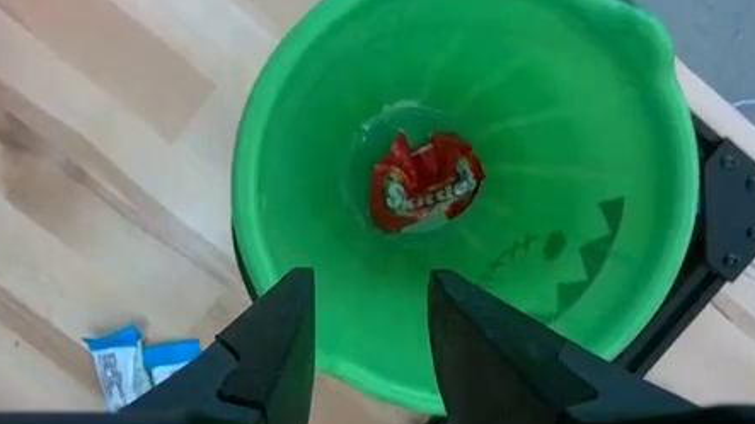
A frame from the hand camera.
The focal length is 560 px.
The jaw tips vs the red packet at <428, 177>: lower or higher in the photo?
Lower
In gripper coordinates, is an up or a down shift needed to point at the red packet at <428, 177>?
Down
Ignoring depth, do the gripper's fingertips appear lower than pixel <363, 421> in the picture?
No
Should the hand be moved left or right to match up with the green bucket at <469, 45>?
Right
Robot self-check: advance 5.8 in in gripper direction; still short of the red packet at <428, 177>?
Yes
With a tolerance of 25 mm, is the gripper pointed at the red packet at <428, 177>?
No
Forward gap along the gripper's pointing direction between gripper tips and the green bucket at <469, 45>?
169 mm
